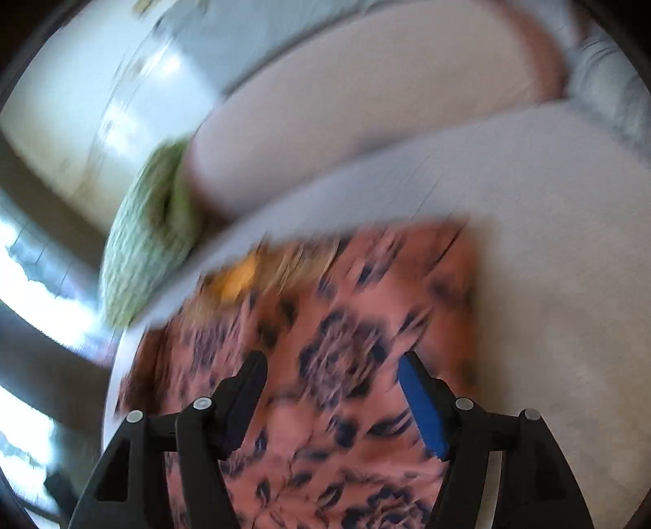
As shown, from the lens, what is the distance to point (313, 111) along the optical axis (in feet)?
0.999

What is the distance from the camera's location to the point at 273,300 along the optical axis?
0.783 feet

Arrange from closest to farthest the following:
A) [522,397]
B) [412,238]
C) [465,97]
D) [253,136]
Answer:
[522,397] < [412,238] < [465,97] < [253,136]

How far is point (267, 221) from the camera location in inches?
15.35

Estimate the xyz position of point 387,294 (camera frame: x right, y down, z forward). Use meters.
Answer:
(0.040, 0.007, 0.169)

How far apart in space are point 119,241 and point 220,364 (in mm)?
472

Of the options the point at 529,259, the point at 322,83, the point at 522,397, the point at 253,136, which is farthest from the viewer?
the point at 253,136

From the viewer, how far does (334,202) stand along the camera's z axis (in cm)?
30.7

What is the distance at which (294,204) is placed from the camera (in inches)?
14.59

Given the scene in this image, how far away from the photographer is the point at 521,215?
0.152 meters

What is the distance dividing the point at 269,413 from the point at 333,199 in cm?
26.0

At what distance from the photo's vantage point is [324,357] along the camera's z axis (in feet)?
0.591

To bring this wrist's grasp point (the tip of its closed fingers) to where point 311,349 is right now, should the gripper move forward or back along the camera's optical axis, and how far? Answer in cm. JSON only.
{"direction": "forward", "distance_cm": 6.3}

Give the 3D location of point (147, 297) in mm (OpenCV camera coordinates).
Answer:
(-471, 34, 521)

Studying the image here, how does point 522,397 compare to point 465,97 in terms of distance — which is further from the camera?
point 465,97

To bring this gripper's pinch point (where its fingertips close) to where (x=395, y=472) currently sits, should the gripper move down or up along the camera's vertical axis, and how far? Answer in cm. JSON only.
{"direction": "down", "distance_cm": 7.1}

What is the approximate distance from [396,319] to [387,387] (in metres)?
0.044

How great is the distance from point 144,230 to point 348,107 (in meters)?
0.455

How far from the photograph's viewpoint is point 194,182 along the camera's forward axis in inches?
17.60

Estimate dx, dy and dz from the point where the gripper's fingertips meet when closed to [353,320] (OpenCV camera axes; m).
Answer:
(0.016, -0.010, 0.050)

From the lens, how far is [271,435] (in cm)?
17.1

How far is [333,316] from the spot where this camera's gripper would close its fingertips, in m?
0.066

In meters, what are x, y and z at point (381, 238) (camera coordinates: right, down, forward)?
(0.043, -0.038, 0.203)

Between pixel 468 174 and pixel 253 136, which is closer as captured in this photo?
pixel 468 174

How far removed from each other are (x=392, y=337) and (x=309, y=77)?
0.368 metres

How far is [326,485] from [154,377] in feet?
1.126

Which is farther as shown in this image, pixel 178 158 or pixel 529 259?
pixel 178 158
